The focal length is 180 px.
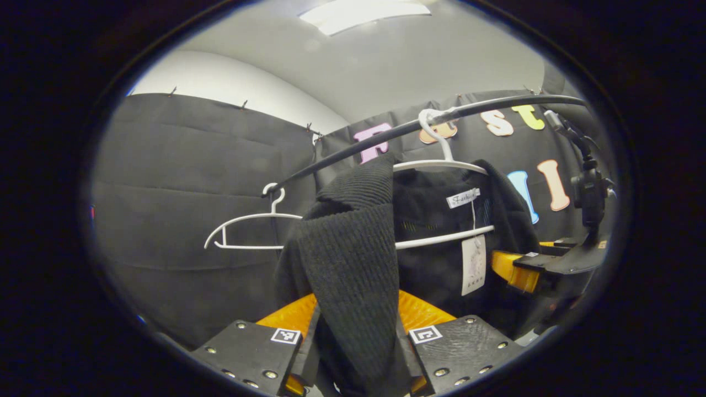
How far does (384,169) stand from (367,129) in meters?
1.15

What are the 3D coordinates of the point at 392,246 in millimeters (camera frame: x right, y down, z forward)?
(23, 29, 95)

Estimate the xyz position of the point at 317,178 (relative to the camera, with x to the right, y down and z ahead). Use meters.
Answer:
(-0.249, -0.180, 1.262)

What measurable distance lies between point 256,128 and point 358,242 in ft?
4.15

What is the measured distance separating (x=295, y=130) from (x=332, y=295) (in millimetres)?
1475

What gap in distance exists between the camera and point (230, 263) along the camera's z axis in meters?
0.67

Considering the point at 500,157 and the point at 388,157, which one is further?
the point at 500,157

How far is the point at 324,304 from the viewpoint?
7.5cm

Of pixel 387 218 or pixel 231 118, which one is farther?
pixel 231 118

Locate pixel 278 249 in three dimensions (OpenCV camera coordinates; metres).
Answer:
(-0.212, 0.161, 0.463)

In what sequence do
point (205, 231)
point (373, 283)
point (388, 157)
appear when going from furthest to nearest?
1. point (205, 231)
2. point (388, 157)
3. point (373, 283)

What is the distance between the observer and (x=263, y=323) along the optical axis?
0.225 ft

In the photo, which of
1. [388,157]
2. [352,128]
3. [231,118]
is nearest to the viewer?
[388,157]

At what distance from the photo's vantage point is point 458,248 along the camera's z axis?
19.2cm

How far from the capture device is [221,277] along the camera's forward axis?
1.967 feet

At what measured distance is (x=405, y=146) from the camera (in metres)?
0.98

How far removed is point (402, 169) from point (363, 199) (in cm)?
9.7

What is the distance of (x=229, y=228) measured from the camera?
0.70m

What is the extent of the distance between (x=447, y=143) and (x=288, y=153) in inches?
45.67

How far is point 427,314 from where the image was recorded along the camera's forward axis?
0.252 feet

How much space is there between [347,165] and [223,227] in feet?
3.01

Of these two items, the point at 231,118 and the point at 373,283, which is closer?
the point at 373,283

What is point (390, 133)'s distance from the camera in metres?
0.26
